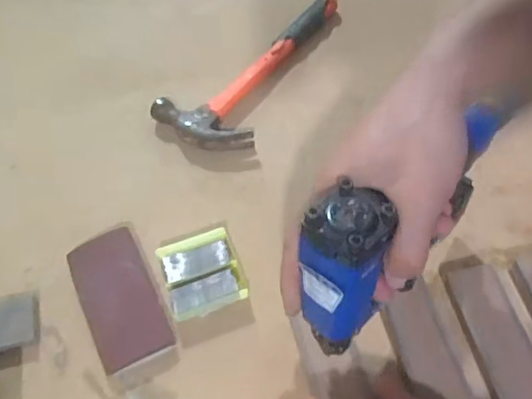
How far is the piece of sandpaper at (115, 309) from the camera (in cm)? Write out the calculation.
Opposite edges: (93, 237), (142, 359)
True size ~ 10.6 cm
Size in pixels = sqrt((142 - 93)**2 + (359 - 237)**2) = 131 px
Focal length ~ 530 px
Depth = focal length * true size / size in pixels = 530 * 10.6 / 131 = 42.9 cm
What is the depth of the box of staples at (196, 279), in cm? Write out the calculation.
Opposite edges: (165, 286), (238, 261)
True size ~ 6.5 cm
Size in pixels = sqrt((238 - 165)**2 + (286 - 261)**2) = 77 px
Depth = focal length * true size / size in pixels = 530 * 6.5 / 77 = 44.7 cm
